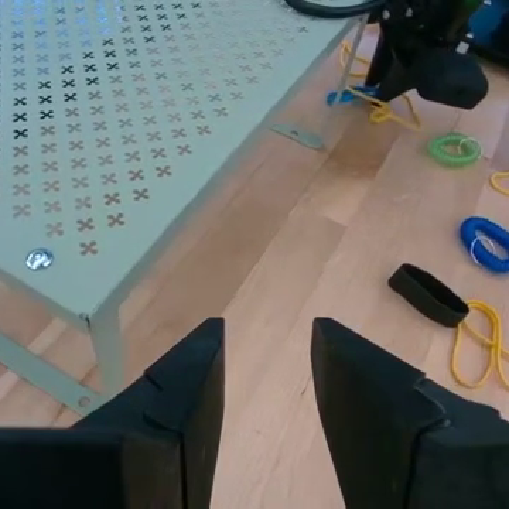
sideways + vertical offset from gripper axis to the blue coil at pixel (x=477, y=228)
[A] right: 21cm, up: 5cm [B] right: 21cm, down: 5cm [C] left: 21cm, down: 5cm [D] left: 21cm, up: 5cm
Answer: [B]
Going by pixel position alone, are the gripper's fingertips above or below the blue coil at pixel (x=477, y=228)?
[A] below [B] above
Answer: [A]
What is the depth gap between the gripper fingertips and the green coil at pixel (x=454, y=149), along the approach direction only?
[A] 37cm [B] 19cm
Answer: [A]
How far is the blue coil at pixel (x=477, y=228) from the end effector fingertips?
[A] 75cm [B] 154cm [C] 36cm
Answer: [C]
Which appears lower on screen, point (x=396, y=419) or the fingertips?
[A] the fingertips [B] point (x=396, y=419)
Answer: [B]
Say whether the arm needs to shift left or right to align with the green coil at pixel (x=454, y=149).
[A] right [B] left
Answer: [A]
